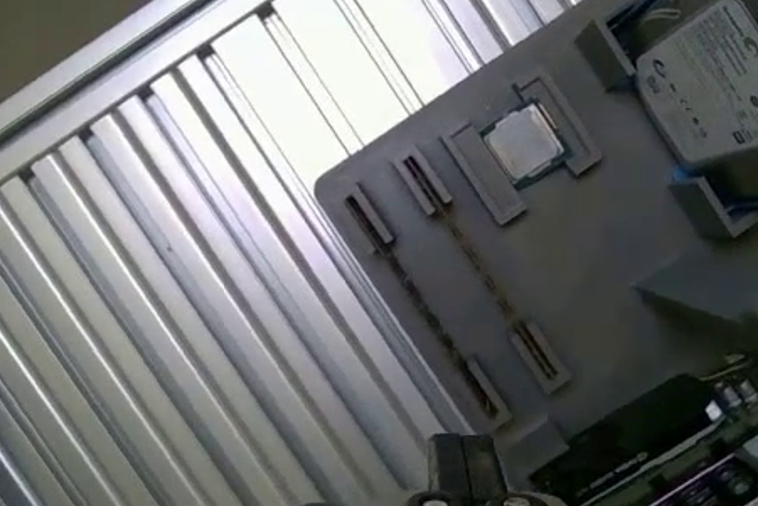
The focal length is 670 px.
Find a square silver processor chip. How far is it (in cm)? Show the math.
Position in the image: (523, 140)
Edge pixels: (507, 115), (542, 170)
Size in pixels = √((542 − 507)² + (170 − 115)²) = 65 px
Physical size ≈ 3.4 cm
Depth = focal length × physical size ÷ size in pixels = 670 × 3.4 ÷ 65 = 35.0 cm
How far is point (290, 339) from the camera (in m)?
0.36
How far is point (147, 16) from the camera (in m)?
0.35
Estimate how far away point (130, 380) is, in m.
0.36
